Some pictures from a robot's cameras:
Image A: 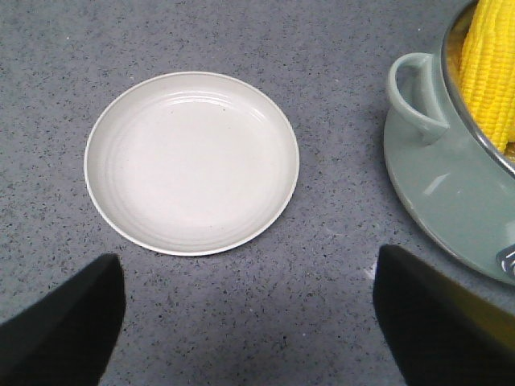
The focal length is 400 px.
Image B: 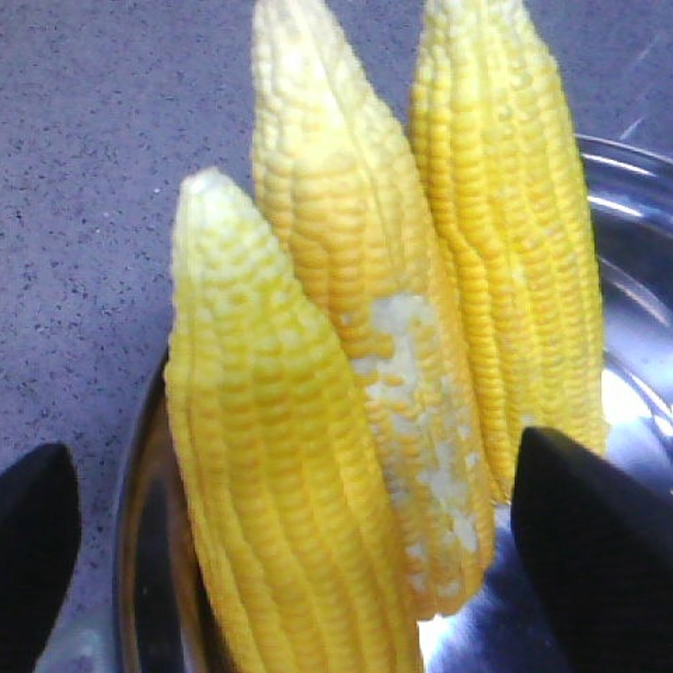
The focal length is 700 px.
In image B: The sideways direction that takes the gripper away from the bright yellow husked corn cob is left.
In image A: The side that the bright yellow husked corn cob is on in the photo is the right.
